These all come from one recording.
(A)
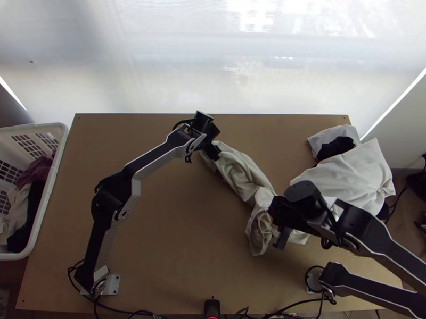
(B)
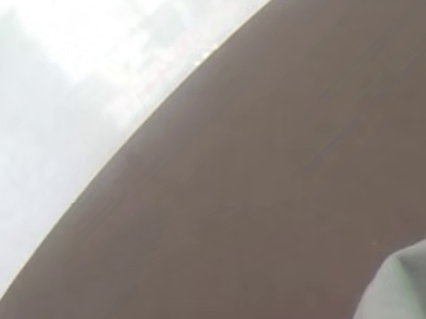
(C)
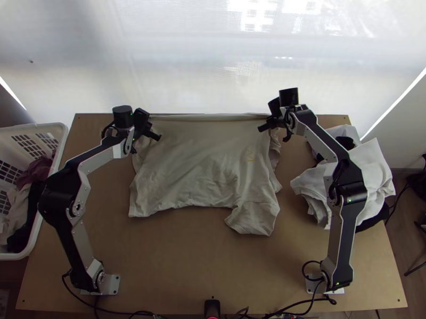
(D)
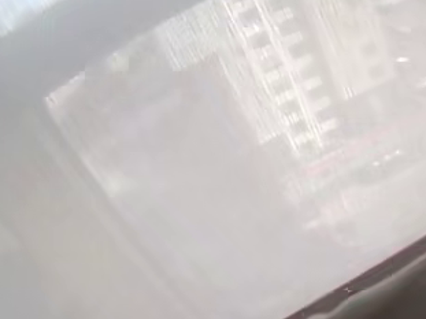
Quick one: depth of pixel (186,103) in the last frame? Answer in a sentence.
From the lens, pixel (186,103) in the last frame is about 0.303 m away.

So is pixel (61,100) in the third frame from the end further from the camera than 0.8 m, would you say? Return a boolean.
false

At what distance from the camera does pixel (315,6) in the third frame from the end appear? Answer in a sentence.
The range from the camera to pixel (315,6) in the third frame from the end is 0.262 m.

